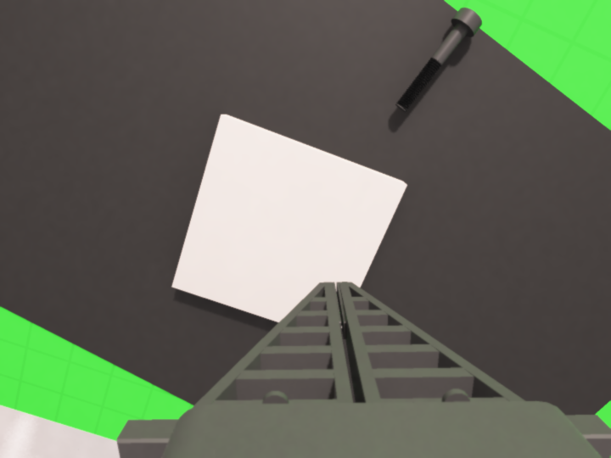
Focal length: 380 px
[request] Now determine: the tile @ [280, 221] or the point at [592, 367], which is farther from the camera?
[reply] The point at [592, 367]
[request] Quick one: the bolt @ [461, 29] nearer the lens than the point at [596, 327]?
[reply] Yes
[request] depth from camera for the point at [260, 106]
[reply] 17.3 centimetres
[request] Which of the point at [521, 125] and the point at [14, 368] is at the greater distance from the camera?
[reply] The point at [14, 368]
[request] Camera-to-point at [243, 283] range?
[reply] 19.0 centimetres
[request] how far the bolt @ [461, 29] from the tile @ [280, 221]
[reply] 11.1 centimetres
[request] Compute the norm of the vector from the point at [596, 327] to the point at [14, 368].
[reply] 33.0 centimetres
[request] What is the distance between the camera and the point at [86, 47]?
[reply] 16.7 centimetres
